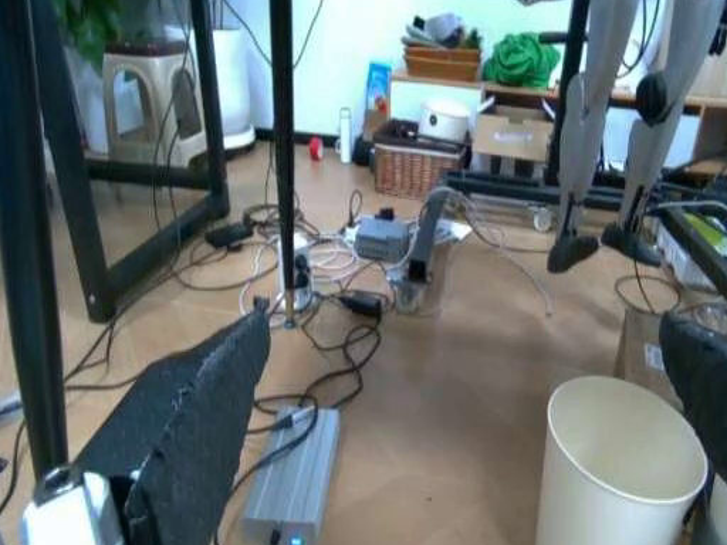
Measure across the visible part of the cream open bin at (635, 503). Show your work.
Actual size ≈ 20.5 cm
Opposite edges: (540, 495), (690, 509)
Size in the image = √((690 − 540)² + (509 − 495)²) = 151 px
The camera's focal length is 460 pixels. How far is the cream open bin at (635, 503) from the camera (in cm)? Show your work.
Distance = focal length × actual size ÷ size in the image = 460 × 20.5 ÷ 151 = 62.5 cm
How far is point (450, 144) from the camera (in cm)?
214.5
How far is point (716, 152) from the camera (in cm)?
228.3
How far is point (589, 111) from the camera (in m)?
1.14
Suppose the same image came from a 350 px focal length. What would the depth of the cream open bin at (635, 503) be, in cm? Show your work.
Distance = focal length × actual size ÷ size in the image = 350 × 20.5 ÷ 151 = 47.5 cm
